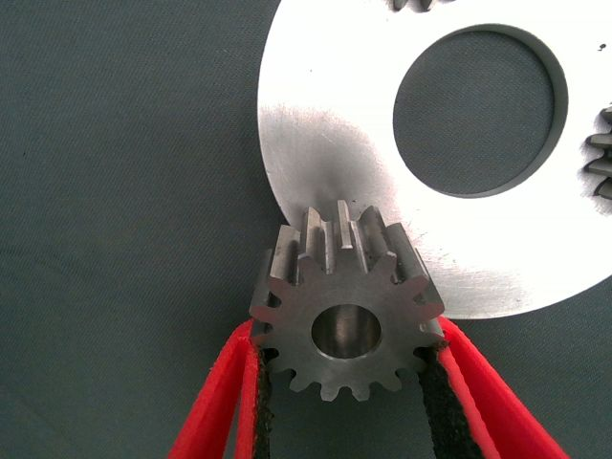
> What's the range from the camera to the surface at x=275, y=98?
116 mm
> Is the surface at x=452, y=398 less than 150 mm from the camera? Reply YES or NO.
YES
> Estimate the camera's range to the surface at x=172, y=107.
126 mm
